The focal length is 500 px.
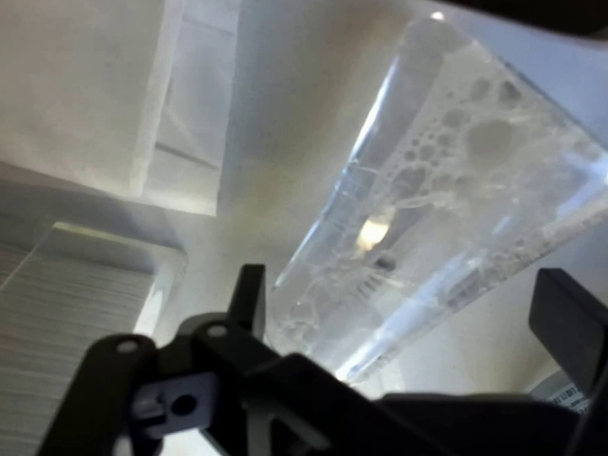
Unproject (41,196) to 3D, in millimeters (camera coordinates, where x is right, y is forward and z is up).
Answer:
(-95, 182, 11)

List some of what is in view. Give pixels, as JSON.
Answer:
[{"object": "clear bottle", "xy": [458, 209]}]

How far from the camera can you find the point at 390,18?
0.158m

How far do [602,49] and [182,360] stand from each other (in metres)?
0.162

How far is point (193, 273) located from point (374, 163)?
0.279 ft

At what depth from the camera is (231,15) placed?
15.2 cm

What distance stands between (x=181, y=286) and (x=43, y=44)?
10.4 centimetres

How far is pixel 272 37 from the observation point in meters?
0.158

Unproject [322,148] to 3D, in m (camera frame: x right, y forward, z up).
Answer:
(0.007, 0.177, 0.028)

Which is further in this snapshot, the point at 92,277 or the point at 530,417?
the point at 92,277

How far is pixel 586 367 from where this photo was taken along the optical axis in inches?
5.14

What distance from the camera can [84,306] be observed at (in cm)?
16.7

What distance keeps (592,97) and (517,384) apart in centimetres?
13.5

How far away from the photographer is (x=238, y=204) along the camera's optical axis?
0.187 meters

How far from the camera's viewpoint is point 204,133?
169 millimetres

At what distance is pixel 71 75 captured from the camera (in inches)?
5.09

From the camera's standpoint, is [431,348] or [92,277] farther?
[431,348]

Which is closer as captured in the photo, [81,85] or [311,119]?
[81,85]
